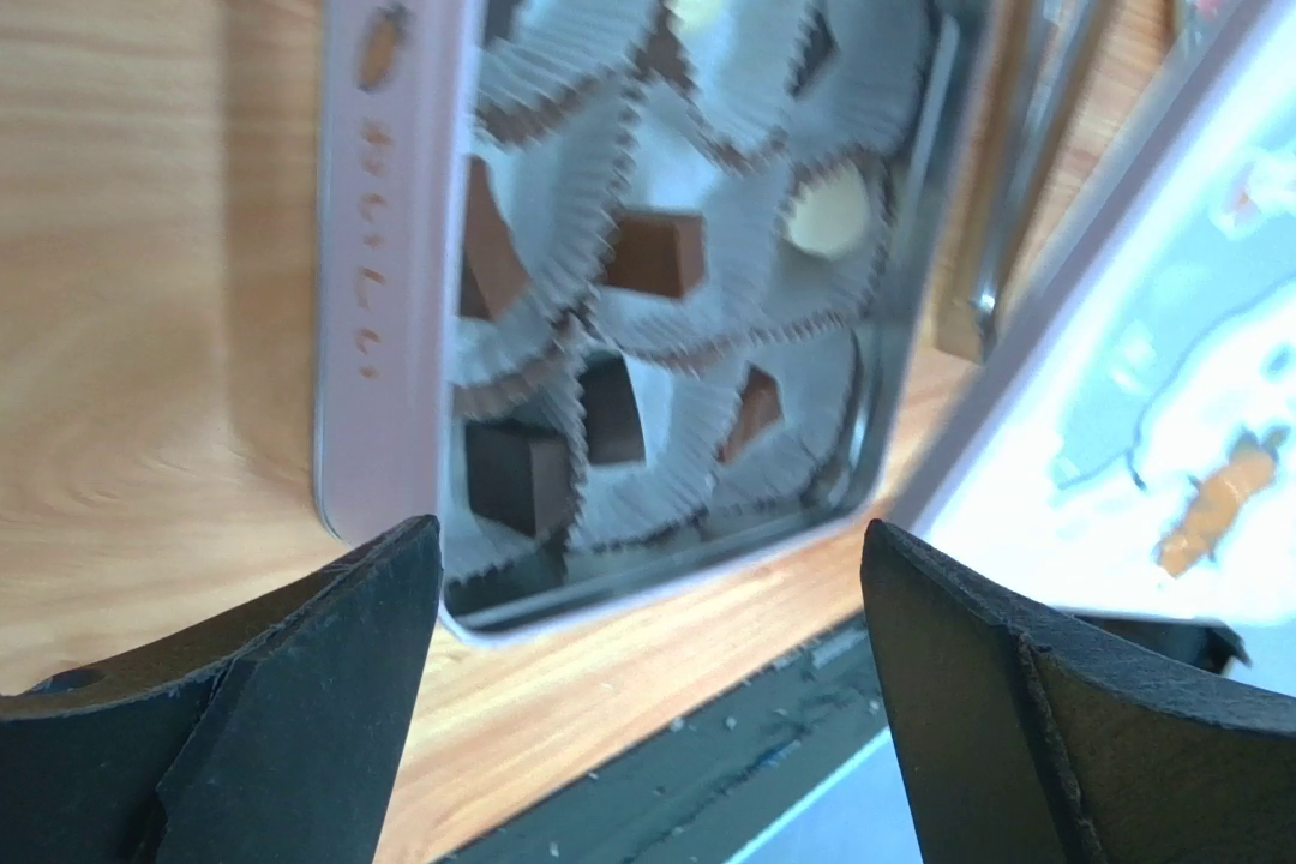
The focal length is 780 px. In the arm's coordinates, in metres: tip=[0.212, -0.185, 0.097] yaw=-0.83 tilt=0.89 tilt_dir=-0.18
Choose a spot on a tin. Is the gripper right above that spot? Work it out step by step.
Tin: at (382, 271)
Spot straight below the gripper: (464, 443)
Offset right in the picture ≈ -0.018 m
Offset up in the picture ≈ 0.045 m
Picture right, in the arm's axes = (cos(yaw), sin(yaw)) = (cos(-0.83), sin(-0.83)) = (0.675, -0.738)
Picture up, in the arm's axes = (-sin(yaw), cos(yaw)) = (0.738, 0.675)
Move = offset right × picture right + offset up × picture up = -0.018 × (0.675, -0.738) + 0.045 × (0.738, 0.675) = (0.021, 0.044) m
New position = tip + move = (0.212, -0.185) + (0.021, 0.044) = (0.233, -0.141) m
Distance to move = √(0.021² + 0.044²) = 0.049 m
Lined up (within 0.02 m)? 0.049 ≥ 0.02, so no
